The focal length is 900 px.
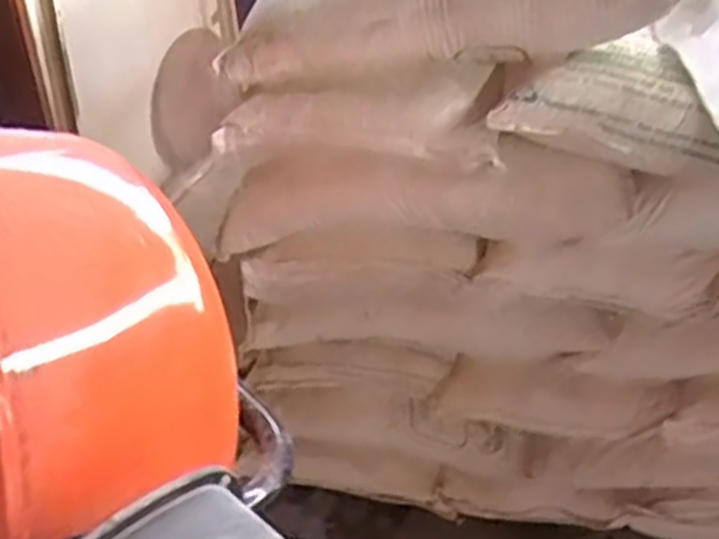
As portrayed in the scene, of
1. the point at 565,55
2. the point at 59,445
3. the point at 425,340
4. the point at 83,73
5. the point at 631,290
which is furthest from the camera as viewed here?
the point at 83,73

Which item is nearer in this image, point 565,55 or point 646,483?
point 565,55

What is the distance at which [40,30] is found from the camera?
2.20 m

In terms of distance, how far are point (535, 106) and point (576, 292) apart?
369mm

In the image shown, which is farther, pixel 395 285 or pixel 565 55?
pixel 395 285

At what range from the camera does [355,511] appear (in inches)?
77.96

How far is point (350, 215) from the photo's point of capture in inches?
59.34

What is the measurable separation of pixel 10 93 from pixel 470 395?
1443mm

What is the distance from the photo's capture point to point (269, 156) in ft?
4.77

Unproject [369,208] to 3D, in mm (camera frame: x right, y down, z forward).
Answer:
(17, -102, 1495)

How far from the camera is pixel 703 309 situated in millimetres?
1485

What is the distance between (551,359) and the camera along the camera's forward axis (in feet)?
5.37

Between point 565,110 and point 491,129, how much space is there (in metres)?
0.11

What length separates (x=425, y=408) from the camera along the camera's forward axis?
1760 millimetres

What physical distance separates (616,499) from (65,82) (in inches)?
64.14

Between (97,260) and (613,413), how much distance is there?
3.595 feet

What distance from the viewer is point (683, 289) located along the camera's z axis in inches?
58.04

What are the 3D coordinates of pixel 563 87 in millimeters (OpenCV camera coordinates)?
(300, -267, 1315)

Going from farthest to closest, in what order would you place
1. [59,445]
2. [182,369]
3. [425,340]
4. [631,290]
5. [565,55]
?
[425,340], [631,290], [565,55], [182,369], [59,445]

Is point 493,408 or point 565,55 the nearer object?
point 565,55

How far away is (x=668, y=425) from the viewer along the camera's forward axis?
1640mm

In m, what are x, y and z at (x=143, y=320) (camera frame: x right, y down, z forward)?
(-0.211, 0.050, 0.888)

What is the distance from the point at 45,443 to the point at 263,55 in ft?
2.69
